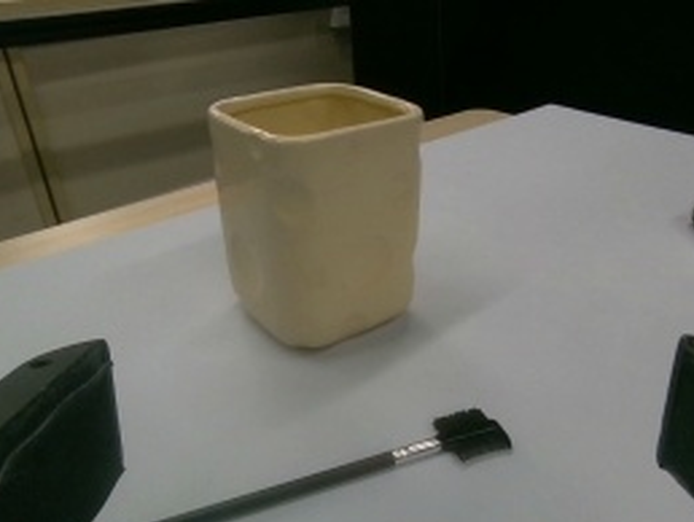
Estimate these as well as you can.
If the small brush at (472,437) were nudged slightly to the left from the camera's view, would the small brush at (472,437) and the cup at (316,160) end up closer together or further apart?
closer together
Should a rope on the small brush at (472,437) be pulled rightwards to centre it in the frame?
no
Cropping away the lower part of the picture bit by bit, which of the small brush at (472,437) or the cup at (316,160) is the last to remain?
the cup
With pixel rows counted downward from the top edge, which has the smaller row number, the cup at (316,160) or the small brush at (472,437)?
the cup
